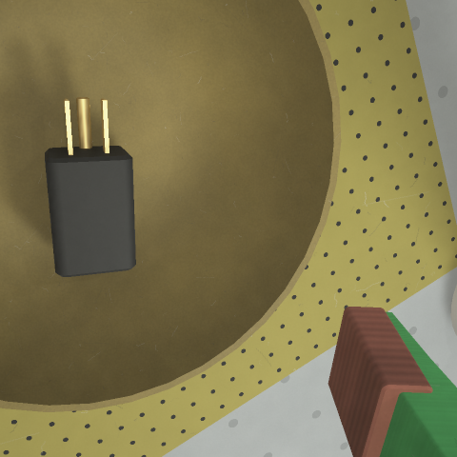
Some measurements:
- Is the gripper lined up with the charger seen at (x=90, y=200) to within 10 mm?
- no
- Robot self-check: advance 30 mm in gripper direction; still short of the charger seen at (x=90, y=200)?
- yes
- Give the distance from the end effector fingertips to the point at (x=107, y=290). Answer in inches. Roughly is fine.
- Roughly 3 in.
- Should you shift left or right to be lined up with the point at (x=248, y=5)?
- Looks like right.
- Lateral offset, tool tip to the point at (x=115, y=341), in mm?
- My estimate is 21 mm to the left.
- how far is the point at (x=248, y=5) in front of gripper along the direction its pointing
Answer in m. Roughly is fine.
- I'd say 0.09 m.
